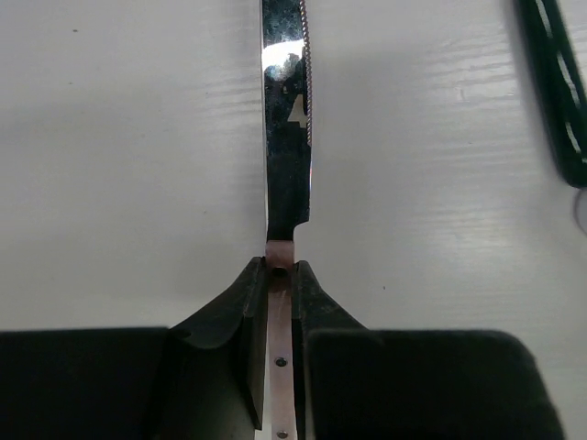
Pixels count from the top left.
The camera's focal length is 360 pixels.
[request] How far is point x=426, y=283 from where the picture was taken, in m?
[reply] Point x=426, y=283 appears at a camera distance of 0.166 m.
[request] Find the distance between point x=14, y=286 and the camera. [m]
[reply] The distance from the camera to point x=14, y=286 is 0.179 m.
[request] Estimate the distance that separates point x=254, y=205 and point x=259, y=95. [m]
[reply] The 3D distance between point x=254, y=205 and point x=259, y=95 comes to 0.046 m.
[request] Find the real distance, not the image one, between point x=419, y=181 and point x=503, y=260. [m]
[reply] distance from point x=419, y=181 to point x=503, y=260 is roughly 0.055 m
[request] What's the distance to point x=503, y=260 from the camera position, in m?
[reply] In this image, the depth of point x=503, y=260 is roughly 0.160 m.
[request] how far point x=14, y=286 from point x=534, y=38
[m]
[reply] The actual distance between point x=14, y=286 and point x=534, y=38 is close to 0.254 m.
